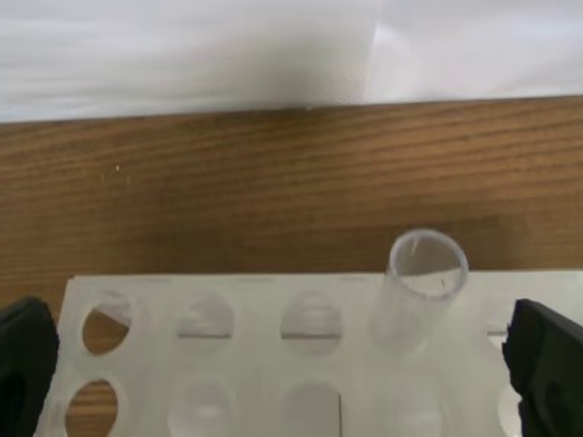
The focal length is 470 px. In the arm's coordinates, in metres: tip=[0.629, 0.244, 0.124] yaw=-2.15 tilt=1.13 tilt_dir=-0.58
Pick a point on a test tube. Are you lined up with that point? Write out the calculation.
Test tube: pixel (400, 330)
Spot straight below the gripper: (295, 358)
Gap right in the picture ≈ 0.031 m
Gap up in the picture ≈ 0.008 m
Picture right, in the arm's axes = (cos(yaw), sin(yaw)) = (cos(-2.15), sin(-2.15)) = (-0.547, -0.837)
Picture up, in the arm's axes = (-sin(yaw), cos(yaw)) = (0.837, -0.547)
Move = gap right * picture right + gap up * picture up = 0.031 * (-0.547, -0.837) + 0.008 * (0.837, -0.547) = (-0.010, -0.030) m
New position = tip + move = (0.629, 0.244) + (-0.010, -0.030) = (0.619, 0.214) m
Length of the move = sqrt((-0.010)^2 + (-0.030)^2) = 0.032 m
Lined up (within 0.02 m)? 0.032 >= 0.02, so no
